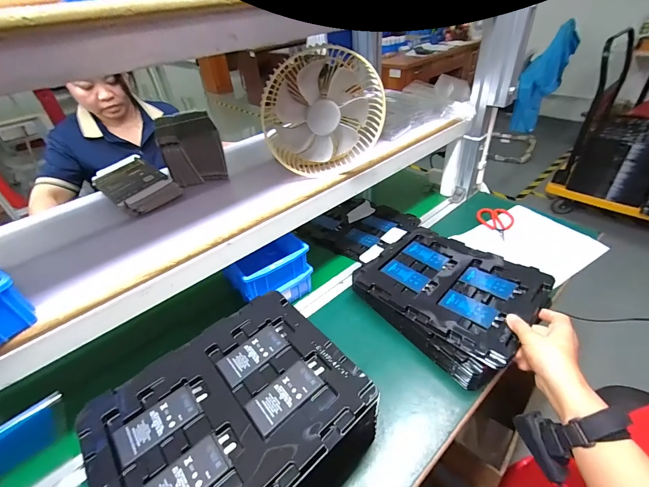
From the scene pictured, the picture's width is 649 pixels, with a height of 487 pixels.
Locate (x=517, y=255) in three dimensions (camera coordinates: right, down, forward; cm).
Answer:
(42.5, 2.6, 69.8)

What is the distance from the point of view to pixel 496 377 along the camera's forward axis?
0.482 m

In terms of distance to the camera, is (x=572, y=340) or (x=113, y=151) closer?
(x=572, y=340)

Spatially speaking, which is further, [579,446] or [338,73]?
[338,73]

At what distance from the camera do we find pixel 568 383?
0.380m

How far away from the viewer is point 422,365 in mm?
521

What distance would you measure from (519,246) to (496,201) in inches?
7.82

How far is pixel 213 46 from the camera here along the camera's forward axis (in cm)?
33.6

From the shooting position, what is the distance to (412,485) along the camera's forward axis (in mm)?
395

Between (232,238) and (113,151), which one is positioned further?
(113,151)

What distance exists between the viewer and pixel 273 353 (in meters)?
0.409

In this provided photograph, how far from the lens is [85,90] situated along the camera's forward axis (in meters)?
0.816

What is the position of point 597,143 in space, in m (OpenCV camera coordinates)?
(1.361, -0.498, 1.584)

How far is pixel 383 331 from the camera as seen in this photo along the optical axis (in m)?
0.572

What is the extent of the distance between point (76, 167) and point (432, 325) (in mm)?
993

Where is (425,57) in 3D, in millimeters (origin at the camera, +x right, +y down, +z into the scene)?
(744, -1369, 2339)

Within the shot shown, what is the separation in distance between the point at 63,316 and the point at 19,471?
29.1 centimetres

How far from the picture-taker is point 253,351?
16.23 inches

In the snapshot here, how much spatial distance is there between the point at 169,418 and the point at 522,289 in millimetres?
548

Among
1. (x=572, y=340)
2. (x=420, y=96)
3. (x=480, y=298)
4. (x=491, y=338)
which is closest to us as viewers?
(x=572, y=340)

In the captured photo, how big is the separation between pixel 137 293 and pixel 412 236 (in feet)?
1.684

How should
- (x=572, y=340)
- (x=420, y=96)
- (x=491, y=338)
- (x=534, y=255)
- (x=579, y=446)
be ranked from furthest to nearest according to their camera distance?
1. (x=420, y=96)
2. (x=534, y=255)
3. (x=491, y=338)
4. (x=572, y=340)
5. (x=579, y=446)

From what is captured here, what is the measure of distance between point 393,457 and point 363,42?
0.927 meters
